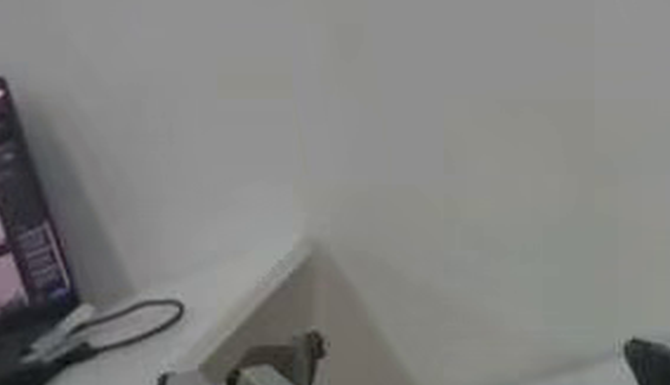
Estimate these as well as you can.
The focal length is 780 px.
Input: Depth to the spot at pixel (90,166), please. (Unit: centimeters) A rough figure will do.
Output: 84 cm
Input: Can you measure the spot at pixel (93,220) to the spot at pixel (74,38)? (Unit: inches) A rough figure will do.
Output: 7 in
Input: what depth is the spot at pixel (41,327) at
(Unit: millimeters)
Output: 825 mm
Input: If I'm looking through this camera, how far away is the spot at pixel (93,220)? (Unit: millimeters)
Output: 854 mm
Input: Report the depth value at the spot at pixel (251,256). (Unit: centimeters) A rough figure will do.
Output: 78 cm
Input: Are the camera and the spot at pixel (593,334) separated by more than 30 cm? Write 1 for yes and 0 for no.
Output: 1
